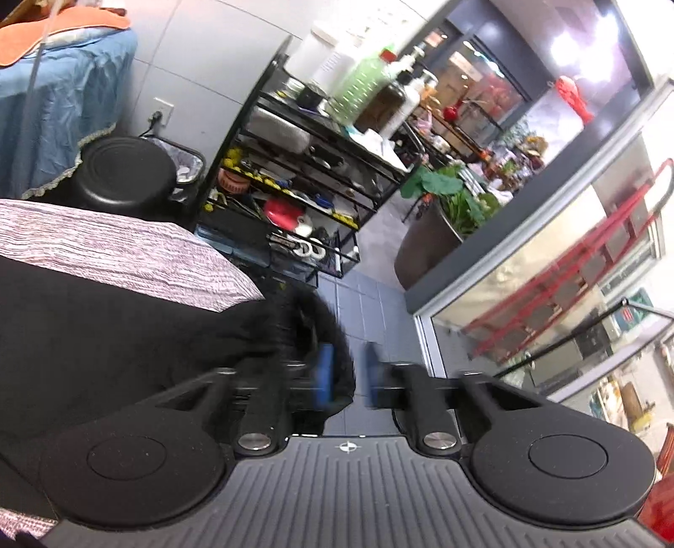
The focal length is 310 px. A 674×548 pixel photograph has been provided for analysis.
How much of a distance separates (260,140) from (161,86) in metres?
0.714

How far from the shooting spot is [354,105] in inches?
22.24

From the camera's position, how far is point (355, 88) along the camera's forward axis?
55.0 centimetres

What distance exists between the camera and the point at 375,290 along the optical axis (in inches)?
75.43

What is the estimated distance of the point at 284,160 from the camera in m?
0.560

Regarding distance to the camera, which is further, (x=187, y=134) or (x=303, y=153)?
(x=187, y=134)

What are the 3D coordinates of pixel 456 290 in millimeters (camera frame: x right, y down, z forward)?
(649, 73, 1799)

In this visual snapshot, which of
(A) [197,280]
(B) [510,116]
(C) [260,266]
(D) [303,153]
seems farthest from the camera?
(B) [510,116]

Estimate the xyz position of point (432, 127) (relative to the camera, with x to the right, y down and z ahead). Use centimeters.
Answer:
(113.9, -196.1, 376.5)

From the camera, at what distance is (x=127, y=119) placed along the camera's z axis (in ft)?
2.874

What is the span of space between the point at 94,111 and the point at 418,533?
96.8 cm

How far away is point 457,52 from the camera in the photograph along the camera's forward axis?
10.373 ft

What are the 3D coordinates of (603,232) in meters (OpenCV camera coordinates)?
(1.543, -0.270, 1.432)

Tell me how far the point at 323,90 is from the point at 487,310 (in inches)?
70.48

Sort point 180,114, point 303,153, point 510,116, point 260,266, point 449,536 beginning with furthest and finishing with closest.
point 510,116, point 180,114, point 260,266, point 303,153, point 449,536

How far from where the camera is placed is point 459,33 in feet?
9.803

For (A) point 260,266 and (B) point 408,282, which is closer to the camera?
(A) point 260,266

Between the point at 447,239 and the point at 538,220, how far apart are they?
0.608 m

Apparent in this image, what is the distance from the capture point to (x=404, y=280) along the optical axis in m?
2.191

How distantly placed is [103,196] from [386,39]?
0.724 m

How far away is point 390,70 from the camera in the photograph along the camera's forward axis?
0.535 meters

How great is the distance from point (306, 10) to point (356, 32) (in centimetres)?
39.2

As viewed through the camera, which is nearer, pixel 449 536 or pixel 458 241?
pixel 449 536
